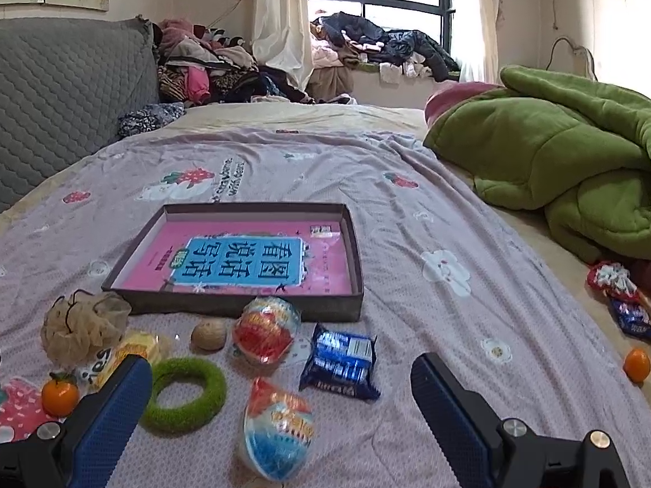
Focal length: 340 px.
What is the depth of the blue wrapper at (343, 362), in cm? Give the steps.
Actual size ≈ 5.5 cm
Opposite edges: (309, 357), (373, 367)
Size in pixels = √((373 − 309)² + (367 − 357)²) = 65 px
Distance from the camera = focal length × actual size ÷ size in pixels = 340 × 5.5 ÷ 65 = 28.8 cm
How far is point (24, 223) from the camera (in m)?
0.565
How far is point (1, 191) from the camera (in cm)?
67.5
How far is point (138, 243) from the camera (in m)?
0.463
